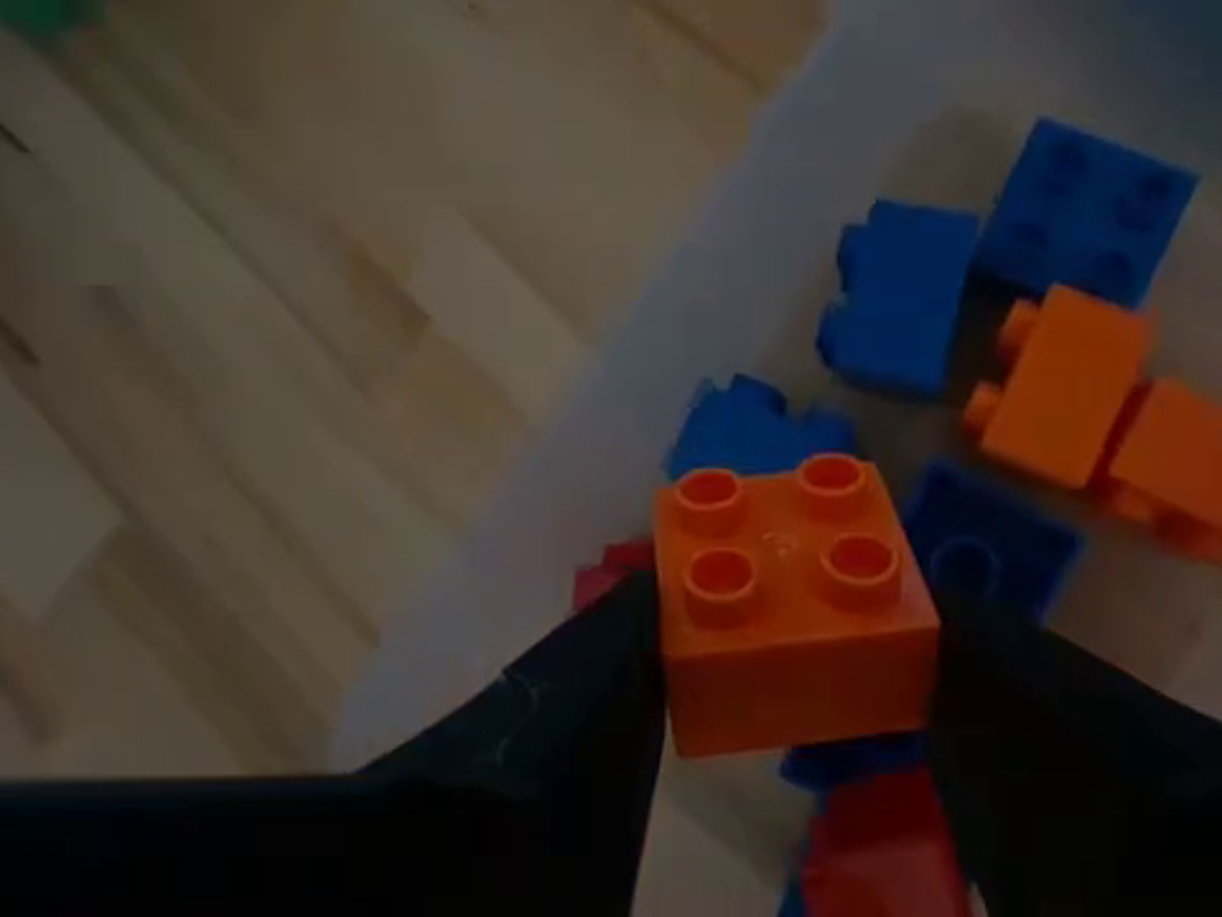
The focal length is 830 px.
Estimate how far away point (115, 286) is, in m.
0.218
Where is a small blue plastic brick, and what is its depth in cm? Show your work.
Location: (1095, 199)
Opposite edges: (1004, 192), (1163, 253)
Span in the image = sqrt((1163 - 1004)^2 + (253 - 192)^2) = 170 px
Physical span ≈ 3.0 cm
Depth = focal length * physical span / span in the image = 830 * 3.0 / 170 = 14.6 cm
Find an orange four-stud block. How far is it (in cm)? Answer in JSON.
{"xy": [1213, 480], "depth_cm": 13.6}
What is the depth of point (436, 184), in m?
0.200
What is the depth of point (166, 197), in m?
0.215
